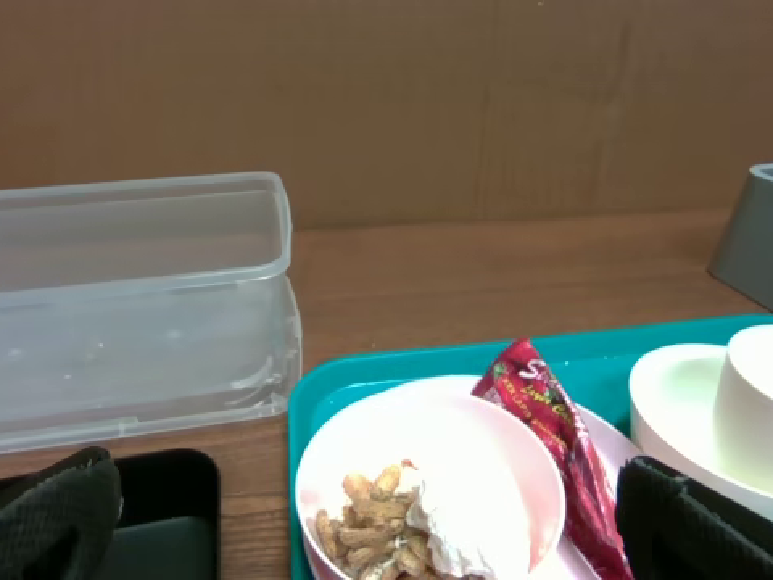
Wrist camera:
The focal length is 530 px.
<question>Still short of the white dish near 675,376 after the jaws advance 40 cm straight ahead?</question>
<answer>Nope</answer>
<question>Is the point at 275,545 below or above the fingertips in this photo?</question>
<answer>The point at 275,545 appears below the fingertips in the photo.</answer>
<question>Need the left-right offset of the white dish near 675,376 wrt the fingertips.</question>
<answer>About 18.7 cm to the right.</answer>
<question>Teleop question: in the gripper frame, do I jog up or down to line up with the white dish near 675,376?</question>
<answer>You'd move down.</answer>
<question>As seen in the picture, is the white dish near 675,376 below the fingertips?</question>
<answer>Nope.</answer>
